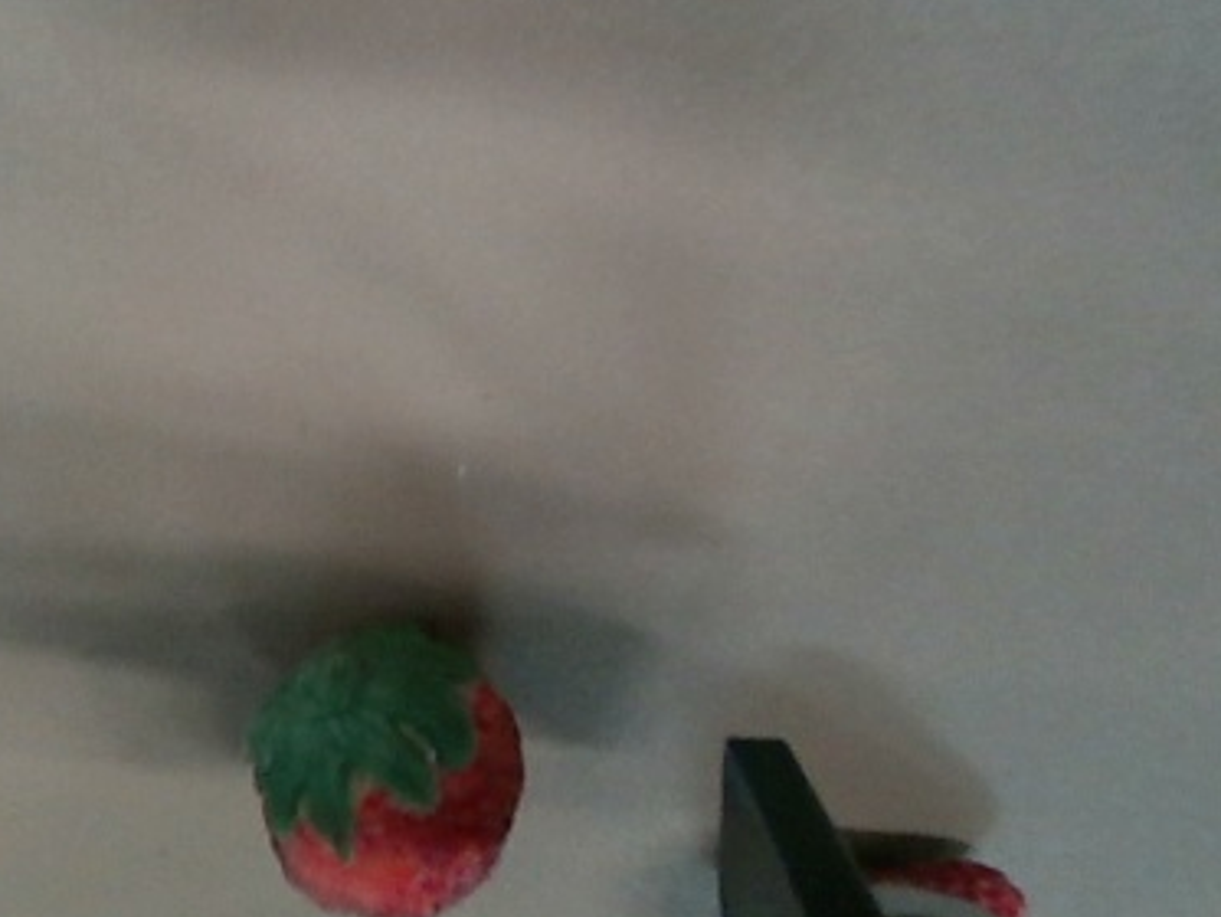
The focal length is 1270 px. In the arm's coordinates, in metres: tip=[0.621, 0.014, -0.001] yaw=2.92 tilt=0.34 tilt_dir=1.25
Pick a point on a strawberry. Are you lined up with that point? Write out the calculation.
Strawberry: pixel (387, 751)
Going straight down, the gripper lands at: (360, 757)
Error right in the image ≈ 0.006 m
Error up in the image ≈ 0.020 m
Image right, in the arm's axes = (cos(yaw), sin(yaw)) = (cos(2.92), sin(2.92)) = (-0.976, 0.220)
Image up, in the arm's axes = (-sin(yaw), cos(yaw)) = (-0.220, -0.976)
Move = error right × image right + error up × image up = 0.006 × (-0.976, 0.220) + 0.020 × (-0.220, -0.976) = (-0.010, -0.018) m
New position = tip + move = (0.621, 0.014) + (-0.010, -0.018) = (0.611, -0.004) m
Length of the move = √((-0.010)² + (-0.018)²) = 0.021 m
Lined up (within 0.02 m)? 0.021 ≥ 0.02, so no
